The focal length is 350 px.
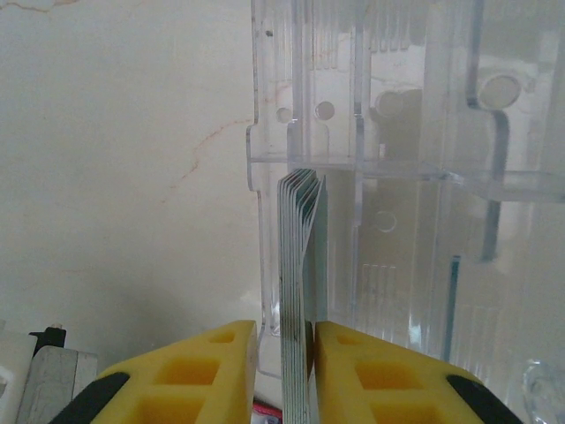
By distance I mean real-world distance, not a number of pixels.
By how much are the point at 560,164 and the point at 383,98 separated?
7.0 centimetres

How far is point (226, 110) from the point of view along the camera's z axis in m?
0.171

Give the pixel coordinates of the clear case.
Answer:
(397, 177)

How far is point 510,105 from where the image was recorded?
12.9 cm

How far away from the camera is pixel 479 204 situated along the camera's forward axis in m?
0.140

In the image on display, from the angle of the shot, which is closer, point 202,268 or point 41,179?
point 202,268

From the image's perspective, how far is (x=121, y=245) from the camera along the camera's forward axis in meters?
0.214

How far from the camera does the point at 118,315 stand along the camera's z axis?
9.04 inches

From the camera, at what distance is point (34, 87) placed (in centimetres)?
20.9

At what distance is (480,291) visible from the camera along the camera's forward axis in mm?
147

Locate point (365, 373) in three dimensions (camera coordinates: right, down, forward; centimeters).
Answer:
(1.8, 3.3, 7.1)

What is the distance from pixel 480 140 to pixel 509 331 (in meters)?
0.082

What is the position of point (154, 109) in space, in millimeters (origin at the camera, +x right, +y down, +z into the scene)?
(-67, -54, 184)

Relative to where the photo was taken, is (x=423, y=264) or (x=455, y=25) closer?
(x=455, y=25)

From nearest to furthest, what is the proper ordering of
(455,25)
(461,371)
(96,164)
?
(461,371)
(455,25)
(96,164)

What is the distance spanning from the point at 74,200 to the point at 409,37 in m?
0.209

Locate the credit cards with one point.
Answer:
(298,256)

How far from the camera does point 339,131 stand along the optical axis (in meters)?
0.151

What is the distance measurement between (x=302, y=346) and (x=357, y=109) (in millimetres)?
102
